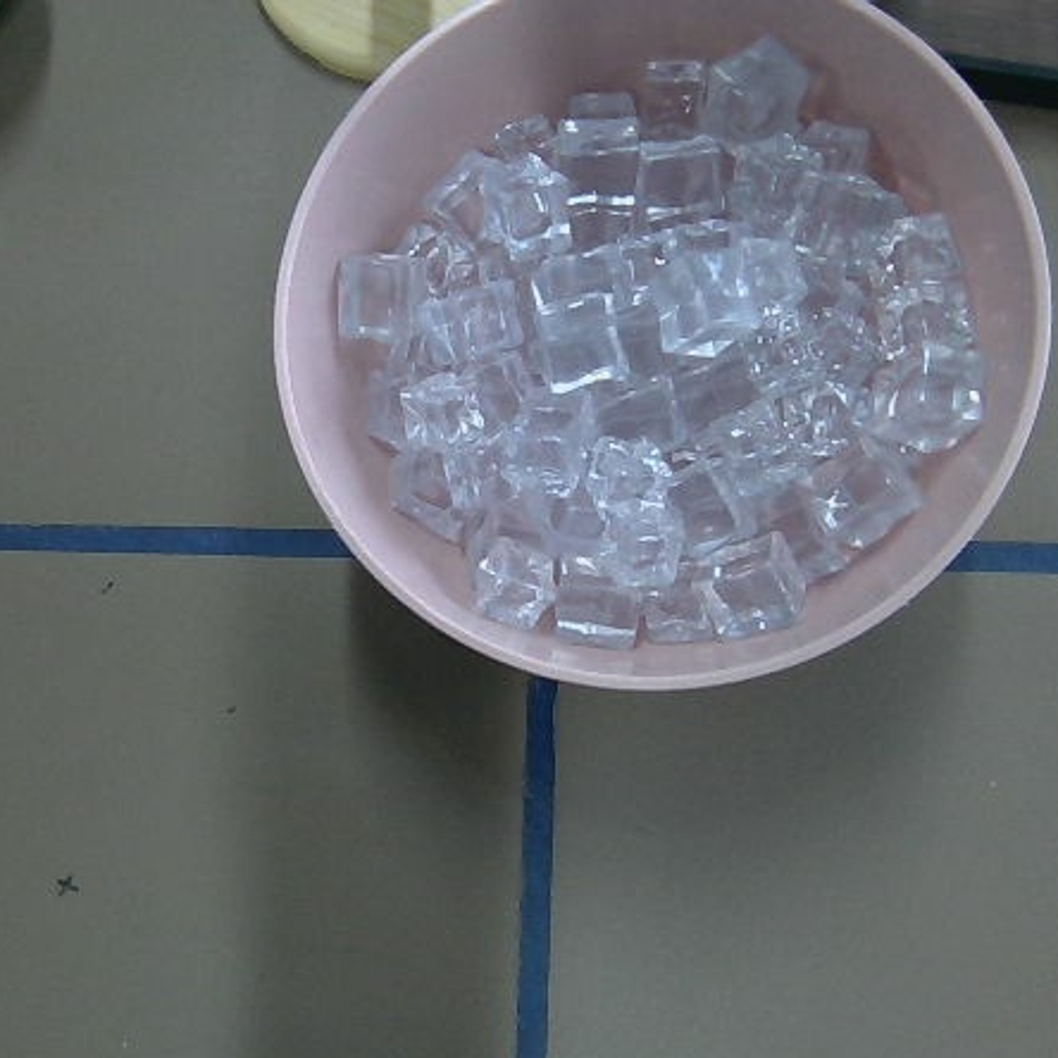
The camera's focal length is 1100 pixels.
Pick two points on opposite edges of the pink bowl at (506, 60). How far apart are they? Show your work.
Real span ≈ 20.4 cm
Edges: (275, 344), (1047, 344)
Span in the image = 1047 - 275 = 772 px
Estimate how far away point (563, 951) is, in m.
0.369
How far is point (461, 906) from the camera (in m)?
0.375
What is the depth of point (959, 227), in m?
0.311
